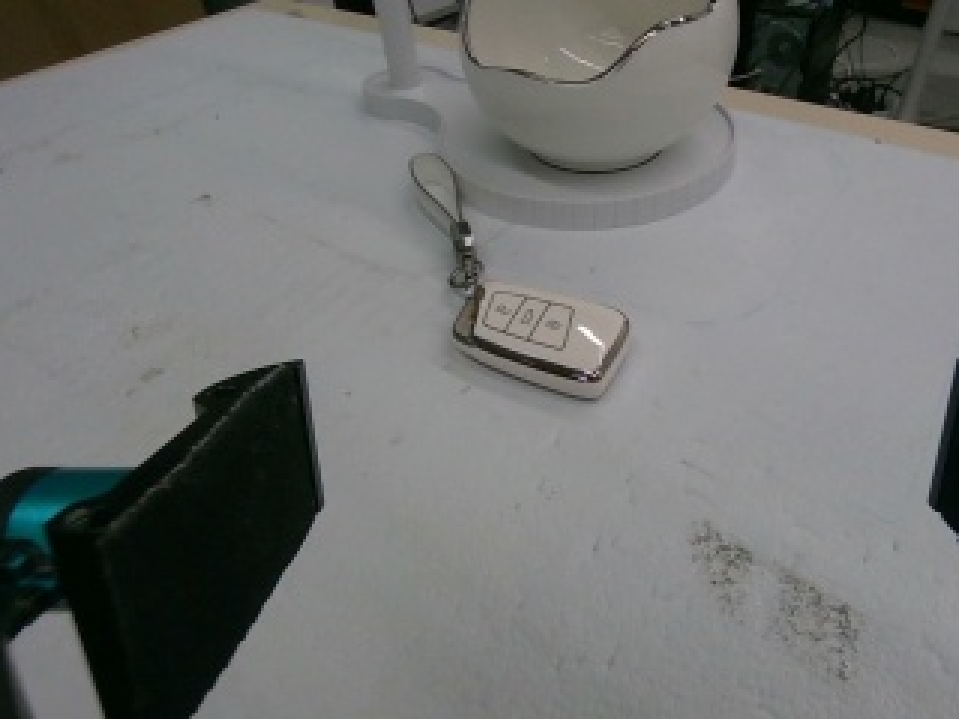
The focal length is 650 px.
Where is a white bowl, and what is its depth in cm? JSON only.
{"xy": [582, 106], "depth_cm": 28.0}
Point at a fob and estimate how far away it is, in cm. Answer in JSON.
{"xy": [543, 337], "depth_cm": 23.5}
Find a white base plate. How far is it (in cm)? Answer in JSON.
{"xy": [528, 193], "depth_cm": 31.8}
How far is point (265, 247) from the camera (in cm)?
31.7
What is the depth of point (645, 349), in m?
0.25
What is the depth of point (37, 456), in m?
0.23
